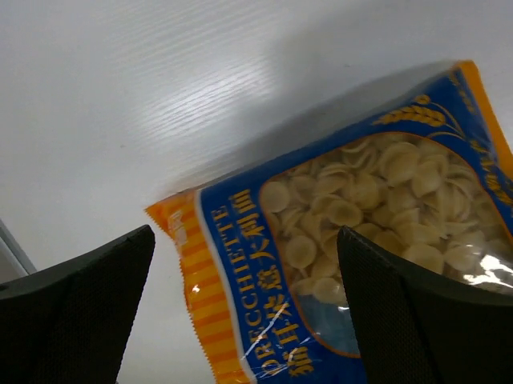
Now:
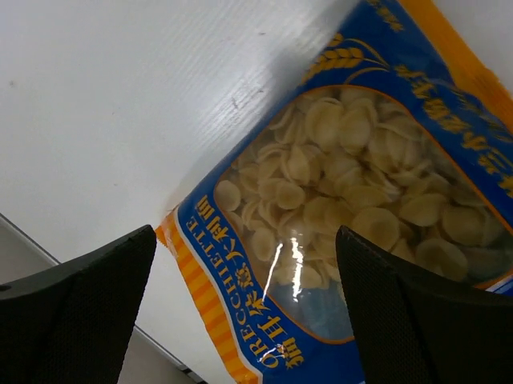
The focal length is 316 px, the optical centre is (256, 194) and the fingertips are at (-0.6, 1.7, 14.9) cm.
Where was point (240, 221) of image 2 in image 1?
[278, 224]
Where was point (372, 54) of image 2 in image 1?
[453, 123]
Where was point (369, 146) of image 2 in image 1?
[437, 194]
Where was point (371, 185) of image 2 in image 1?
[428, 226]
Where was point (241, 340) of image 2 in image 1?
[247, 342]
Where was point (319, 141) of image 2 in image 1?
[389, 176]
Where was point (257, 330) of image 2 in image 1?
[270, 333]
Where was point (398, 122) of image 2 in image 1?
[464, 183]
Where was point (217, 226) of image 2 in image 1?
[252, 222]
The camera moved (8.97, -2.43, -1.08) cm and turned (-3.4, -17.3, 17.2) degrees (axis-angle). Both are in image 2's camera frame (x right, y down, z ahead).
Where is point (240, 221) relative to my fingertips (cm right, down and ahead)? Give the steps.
Same point in image 1: (278, 224)
Lens distortion: small
Corrected for the turn = (278, 224) rotated by (3.4, 17.3, -17.2) degrees = (383, 183)
Parallax in x = 383 - 240 = 143 px
Pixels from centre = 383 - 256 = 127 px
Depth = (focal length × move right - pixels from centre × move ahead) / parallax = (316 × 8.97 - 127 × (-1.08)) / 143 = (2834.52 - (-137.16)) / 143 = 2971.68 / 143 = 20.8 cm
Right of the camera = (x - centre x) × depth / focal length = (240 - 256) × 20.8 / 316 = -1.1 cm
Down from the camera = (y - centre y) × depth / focal length = (221 - 194) × 20.8 / 316 = 1.8 cm
From the fingertips = (right, down, depth) - fingertips = (-1.1, 1.8, 20.8) - (-0.6, 1.7, 14.9) = (-0.5, 0.1, 5.9) cm
If I closed now, would that point be between the fingertips? no
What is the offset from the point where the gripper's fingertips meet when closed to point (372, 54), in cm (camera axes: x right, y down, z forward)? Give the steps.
Same point in image 1: (453, 123)
Lens distortion: small
Corrected for the turn = (453, 123) rotated by (3.4, 17.3, -17.2) degrees = (581, -10)
Parallax in x = 581 - 372 = 209 px
Pixels from centre = 581 - 256 = 325 px
Depth = (focal length × move right - pixels from centre × move ahead) / parallax = (316 × 8.97 - 325 × (-1.08)) / 209 = (2834.52 - (-351)) / 209 = 3185.52 / 209 = 15.2 cm
Right of the camera = (x - centre x) × depth / focal length = (372 - 256) × 15.2 / 316 = 5.6 cm
Down from the camera = (y - centre y) × depth / focal length = (54 - 194) × 15.2 / 316 = -6.7 cm
From the fingertips = (right, down, depth) - fingertips = (5.6, -6.7, 15.2) - (-0.6, 1.7, 14.9) = (6.2, -8.4, 0.3) cm
If I closed now, would that point be between the fingertips? no
